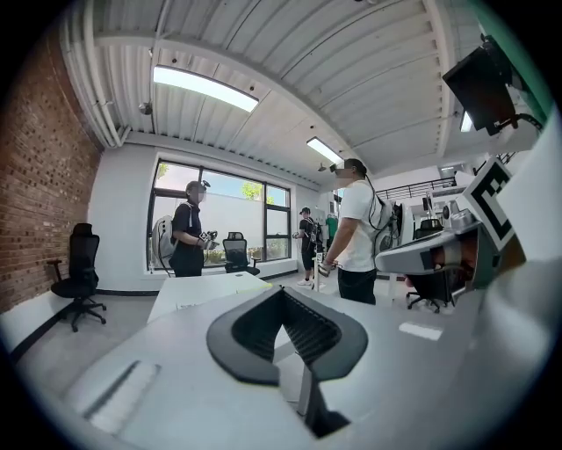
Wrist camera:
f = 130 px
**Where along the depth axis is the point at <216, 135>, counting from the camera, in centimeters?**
207.7cm

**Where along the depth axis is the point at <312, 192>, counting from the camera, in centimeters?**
442.9cm

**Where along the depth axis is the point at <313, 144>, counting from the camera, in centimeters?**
192.6cm

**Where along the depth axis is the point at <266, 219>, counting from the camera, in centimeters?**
346.8cm

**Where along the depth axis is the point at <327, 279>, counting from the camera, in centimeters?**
286.9cm

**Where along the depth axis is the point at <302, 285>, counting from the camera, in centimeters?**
265.2cm

